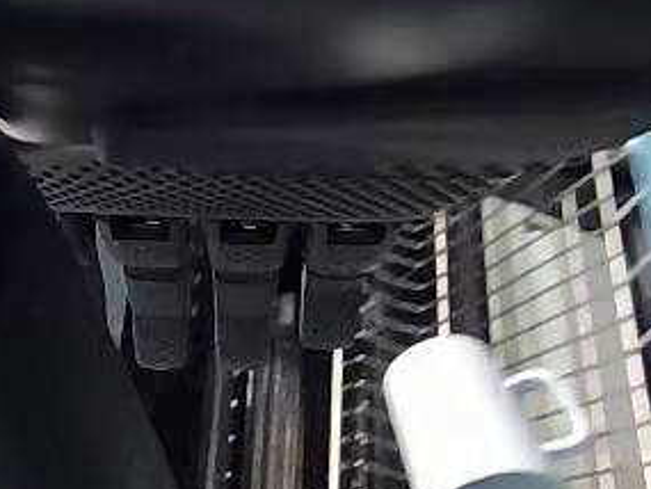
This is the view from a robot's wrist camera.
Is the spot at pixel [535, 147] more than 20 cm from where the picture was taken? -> No
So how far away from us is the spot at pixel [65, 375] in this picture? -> 6.0 cm
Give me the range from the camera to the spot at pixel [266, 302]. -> 16.6 cm
